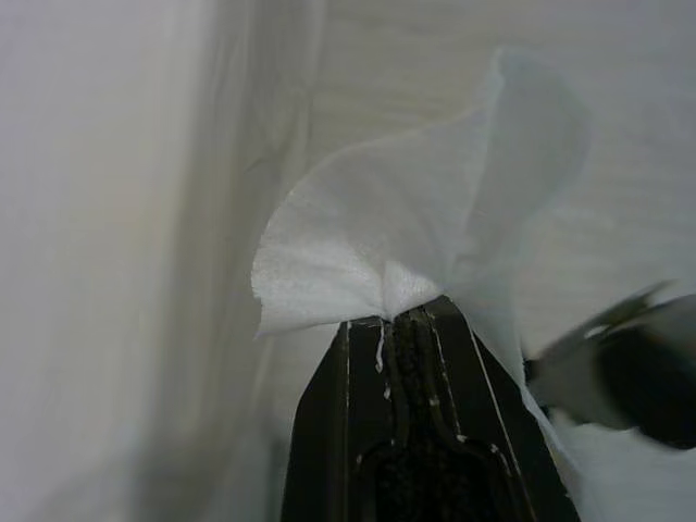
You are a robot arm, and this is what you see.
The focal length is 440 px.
the crumpled white tissue located at x=370, y=234 → the point at x=371, y=213 length (millimetres): 6
est. distance the point at x=355, y=228 to the point at x=385, y=386 (millimetres): 34
farther from lens, the crumpled white tissue located at x=370, y=234 or the point at x=670, y=307: point at x=670, y=307
depth to the point at x=371, y=213 (millimetres): 92
the point at x=385, y=386 depth (millimetres): 67
